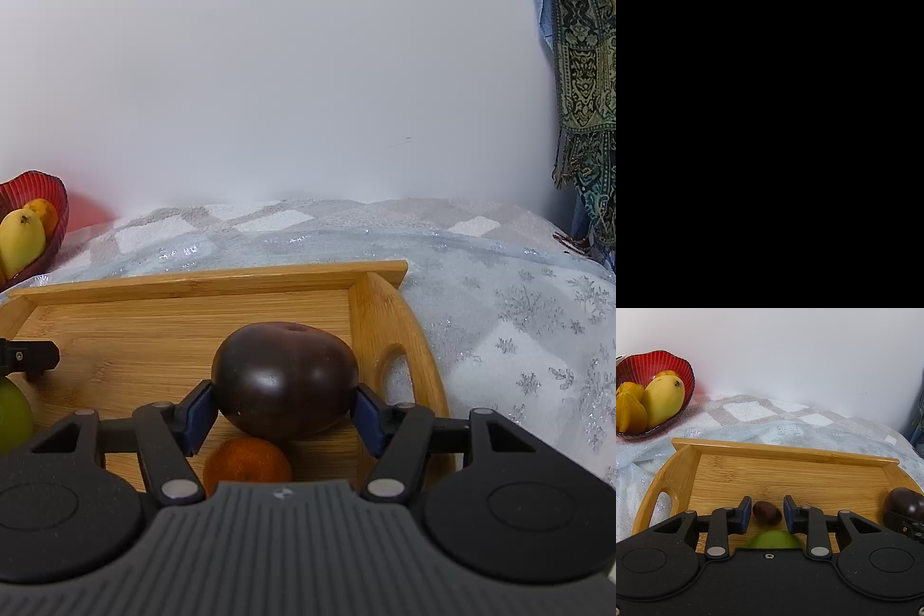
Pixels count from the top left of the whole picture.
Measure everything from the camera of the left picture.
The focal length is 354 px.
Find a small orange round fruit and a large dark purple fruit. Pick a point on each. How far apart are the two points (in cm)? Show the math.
Small orange round fruit: pixel (247, 460), depth: about 12.6 cm
Large dark purple fruit: pixel (284, 379), depth: about 11.5 cm
Offset across the image: about 3.8 cm
Depth offset = 12.6 - 11.5 = 1.1 cm
Straight-line distance = sqrt(offset across the image^2 + depth offset^2) = sqrt(3.8^2 + 1.1^2) = 4.0 cm
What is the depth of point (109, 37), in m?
0.338
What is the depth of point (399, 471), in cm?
6.3
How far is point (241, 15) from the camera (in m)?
0.329
